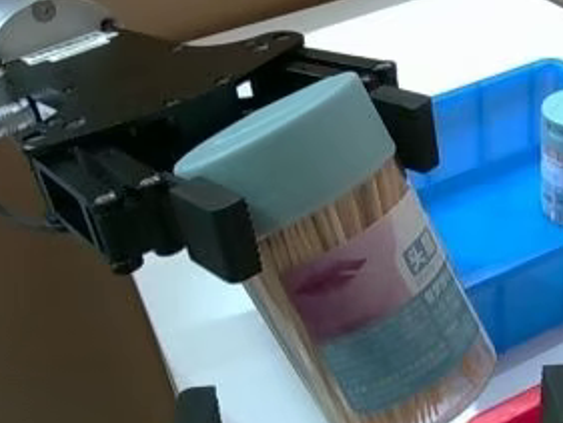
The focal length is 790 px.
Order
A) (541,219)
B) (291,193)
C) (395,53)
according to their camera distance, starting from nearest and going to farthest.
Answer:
(291,193) → (541,219) → (395,53)

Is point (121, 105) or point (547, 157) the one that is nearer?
point (121, 105)

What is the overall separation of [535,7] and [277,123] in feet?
2.335

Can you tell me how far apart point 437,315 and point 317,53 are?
0.305 ft

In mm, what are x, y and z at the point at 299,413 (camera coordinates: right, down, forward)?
(11, 109, 438)

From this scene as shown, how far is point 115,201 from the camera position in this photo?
17.5 cm

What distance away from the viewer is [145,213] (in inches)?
7.00

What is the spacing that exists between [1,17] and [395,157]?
0.540 feet

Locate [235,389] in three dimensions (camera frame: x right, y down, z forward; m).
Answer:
(-0.025, 0.100, 0.460)

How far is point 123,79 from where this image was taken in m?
0.236

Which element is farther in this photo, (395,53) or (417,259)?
(395,53)

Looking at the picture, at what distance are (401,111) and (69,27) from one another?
0.147m

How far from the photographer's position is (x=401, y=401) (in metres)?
0.182

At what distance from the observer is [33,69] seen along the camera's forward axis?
26.2 centimetres

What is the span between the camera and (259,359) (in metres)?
0.475

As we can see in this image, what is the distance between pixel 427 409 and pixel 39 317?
2.559 feet

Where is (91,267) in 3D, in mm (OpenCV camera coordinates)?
(-205, 60, 893)

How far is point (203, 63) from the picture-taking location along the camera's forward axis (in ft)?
0.766

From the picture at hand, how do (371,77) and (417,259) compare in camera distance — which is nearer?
(417,259)

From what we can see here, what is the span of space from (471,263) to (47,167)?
361mm

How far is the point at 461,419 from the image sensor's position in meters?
0.417

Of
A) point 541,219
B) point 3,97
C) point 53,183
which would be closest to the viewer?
point 53,183

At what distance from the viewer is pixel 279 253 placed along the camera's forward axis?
17.3 centimetres
